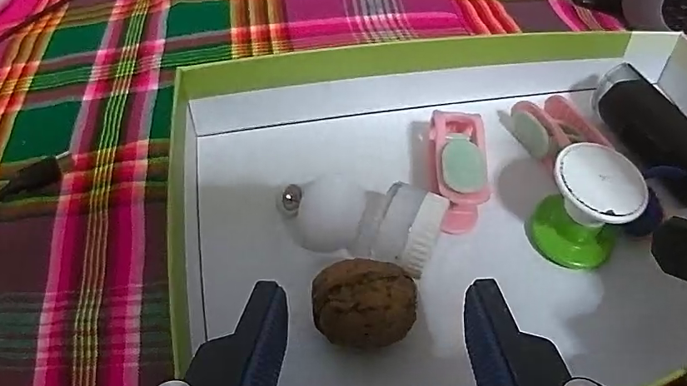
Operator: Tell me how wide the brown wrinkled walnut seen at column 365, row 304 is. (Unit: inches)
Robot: 1.1 in.
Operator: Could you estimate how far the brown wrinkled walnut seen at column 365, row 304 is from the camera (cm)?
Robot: 13.0 cm.
